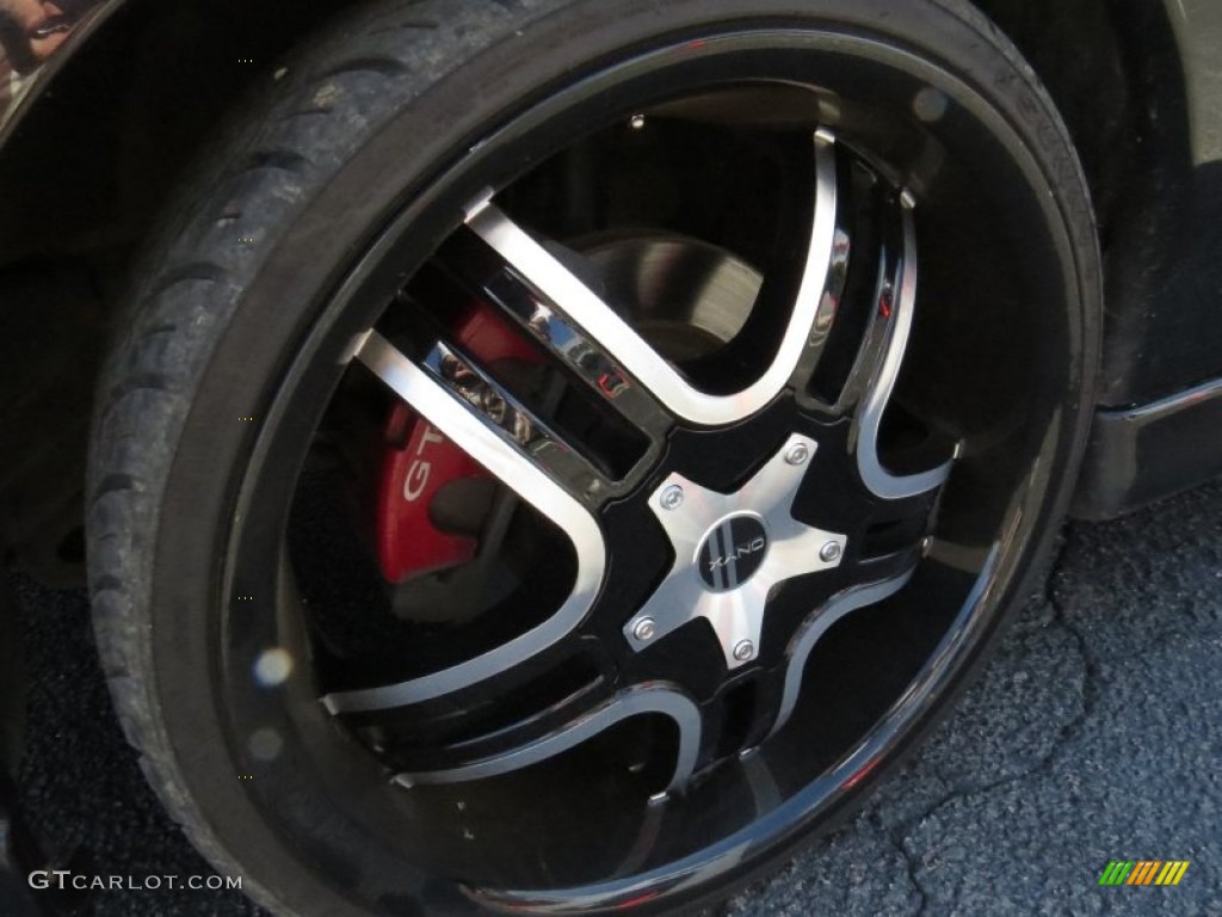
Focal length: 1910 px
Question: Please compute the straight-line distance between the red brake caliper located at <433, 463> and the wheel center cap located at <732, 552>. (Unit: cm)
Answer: That's roughly 19.3 centimetres.

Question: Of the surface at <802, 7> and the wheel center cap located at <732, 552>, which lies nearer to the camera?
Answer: That would be the surface at <802, 7>.

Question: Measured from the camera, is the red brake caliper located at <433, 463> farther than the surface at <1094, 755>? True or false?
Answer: False

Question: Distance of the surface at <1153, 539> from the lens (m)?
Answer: About 1.652 metres.

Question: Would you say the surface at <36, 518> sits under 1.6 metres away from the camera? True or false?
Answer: True

